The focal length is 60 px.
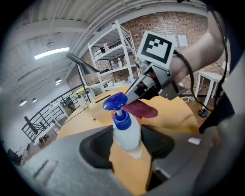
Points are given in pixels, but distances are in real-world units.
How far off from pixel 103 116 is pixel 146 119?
0.262 meters

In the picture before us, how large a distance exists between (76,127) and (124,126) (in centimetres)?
43.1

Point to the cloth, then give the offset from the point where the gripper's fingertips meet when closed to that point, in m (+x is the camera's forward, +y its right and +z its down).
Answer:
(140, 108), offset (0.053, 0.035, -0.019)

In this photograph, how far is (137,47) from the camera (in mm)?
1182

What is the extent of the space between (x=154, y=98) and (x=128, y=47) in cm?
127.9

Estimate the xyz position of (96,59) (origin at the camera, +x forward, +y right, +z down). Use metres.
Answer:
(1.179, -0.703, -0.931)

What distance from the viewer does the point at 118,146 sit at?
0.580ft

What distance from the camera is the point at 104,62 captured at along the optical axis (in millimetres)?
1818

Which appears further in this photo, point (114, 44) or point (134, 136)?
point (114, 44)

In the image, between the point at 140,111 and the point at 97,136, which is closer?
the point at 97,136

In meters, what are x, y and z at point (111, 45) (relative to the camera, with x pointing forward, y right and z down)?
(1.358, -0.411, -1.549)

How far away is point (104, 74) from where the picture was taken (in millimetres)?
1318

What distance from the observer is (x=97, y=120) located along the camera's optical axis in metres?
0.331

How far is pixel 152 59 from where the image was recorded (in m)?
0.085

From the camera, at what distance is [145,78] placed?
11.4 cm

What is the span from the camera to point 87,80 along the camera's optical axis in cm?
276.7

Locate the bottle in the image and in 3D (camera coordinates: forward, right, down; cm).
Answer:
(124, 128), at (8.3, -0.1, 5.0)

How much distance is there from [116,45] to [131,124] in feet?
6.512

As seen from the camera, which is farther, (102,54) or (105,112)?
(102,54)
